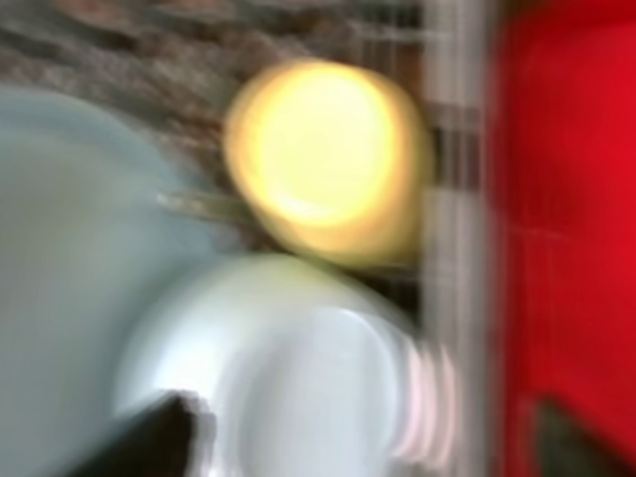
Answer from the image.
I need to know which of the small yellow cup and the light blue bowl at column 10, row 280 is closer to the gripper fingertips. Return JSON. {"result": "small yellow cup"}
